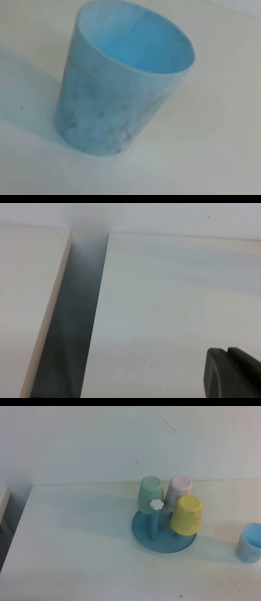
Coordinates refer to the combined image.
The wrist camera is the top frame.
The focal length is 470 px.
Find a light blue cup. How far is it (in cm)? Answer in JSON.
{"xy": [119, 76], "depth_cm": 27.5}
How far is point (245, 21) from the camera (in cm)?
56.6
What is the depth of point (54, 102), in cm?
35.9
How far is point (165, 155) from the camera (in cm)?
35.4
